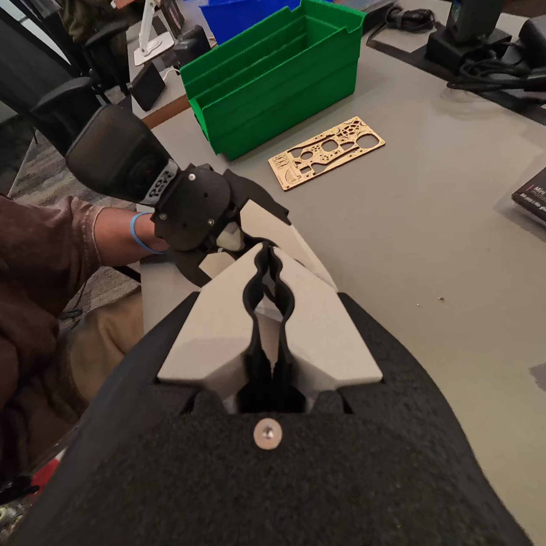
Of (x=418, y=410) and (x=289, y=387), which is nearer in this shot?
(x=418, y=410)

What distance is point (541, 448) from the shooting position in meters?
0.173

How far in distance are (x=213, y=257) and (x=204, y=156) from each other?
38.3 centimetres

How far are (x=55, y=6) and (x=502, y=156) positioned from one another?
2.005 meters

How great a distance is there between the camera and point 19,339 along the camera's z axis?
28.8 cm

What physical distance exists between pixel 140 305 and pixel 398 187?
41.9 cm

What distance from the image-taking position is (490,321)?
0.217 meters

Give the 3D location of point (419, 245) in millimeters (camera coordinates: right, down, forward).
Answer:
(167, -32, 269)

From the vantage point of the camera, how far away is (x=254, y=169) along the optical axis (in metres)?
0.417

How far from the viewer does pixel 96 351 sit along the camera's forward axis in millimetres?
343

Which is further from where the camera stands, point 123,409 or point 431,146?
point 431,146

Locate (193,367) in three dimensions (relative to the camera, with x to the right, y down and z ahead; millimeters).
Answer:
(-23, 27, 67)

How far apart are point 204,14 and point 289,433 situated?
2.927 ft

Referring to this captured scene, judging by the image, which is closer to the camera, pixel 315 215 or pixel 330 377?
pixel 330 377

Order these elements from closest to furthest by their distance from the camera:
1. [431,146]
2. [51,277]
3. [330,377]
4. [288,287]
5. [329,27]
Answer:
[330,377]
[288,287]
[431,146]
[51,277]
[329,27]

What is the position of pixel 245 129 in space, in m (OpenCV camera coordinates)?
(-0.048, -0.250, 0.406)

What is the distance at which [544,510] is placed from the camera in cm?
16.0

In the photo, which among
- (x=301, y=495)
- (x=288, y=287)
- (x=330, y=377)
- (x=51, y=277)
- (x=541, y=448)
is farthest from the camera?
(x=51, y=277)

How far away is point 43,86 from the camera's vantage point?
980 millimetres

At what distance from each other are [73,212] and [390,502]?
487mm

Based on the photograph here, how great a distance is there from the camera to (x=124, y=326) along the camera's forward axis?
1.164ft

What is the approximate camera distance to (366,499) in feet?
0.136

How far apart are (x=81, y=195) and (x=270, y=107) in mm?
2287
